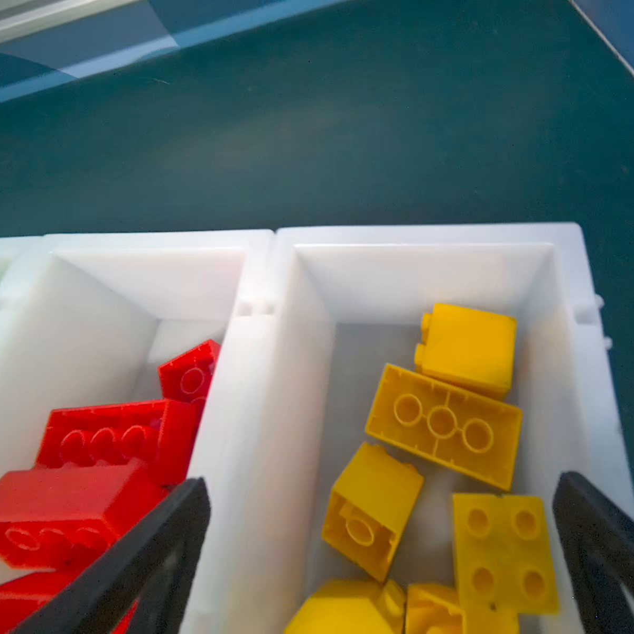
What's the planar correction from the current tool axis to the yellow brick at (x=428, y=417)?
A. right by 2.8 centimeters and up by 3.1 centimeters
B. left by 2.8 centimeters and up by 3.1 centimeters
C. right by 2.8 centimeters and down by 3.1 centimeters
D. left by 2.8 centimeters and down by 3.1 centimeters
C
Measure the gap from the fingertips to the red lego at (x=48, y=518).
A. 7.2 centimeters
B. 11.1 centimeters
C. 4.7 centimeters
B
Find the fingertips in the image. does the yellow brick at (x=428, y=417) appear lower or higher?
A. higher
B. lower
A
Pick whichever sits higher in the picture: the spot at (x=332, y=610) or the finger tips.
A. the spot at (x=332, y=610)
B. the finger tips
B
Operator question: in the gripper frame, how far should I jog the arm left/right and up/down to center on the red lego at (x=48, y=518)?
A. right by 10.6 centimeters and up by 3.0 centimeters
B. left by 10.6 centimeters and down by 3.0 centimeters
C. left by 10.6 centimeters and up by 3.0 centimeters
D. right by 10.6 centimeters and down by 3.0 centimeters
B
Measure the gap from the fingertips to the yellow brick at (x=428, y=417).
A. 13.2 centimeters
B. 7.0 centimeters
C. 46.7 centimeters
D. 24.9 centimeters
B
